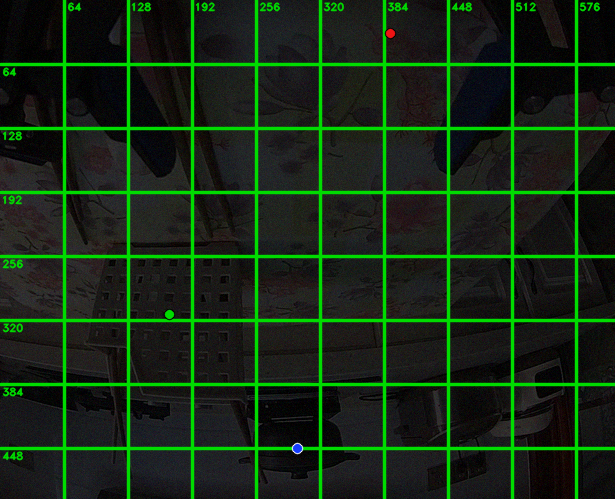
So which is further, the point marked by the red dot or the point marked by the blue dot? the point marked by the blue dot
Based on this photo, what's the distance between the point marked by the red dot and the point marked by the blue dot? ~728 mm
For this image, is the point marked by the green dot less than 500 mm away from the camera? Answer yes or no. yes
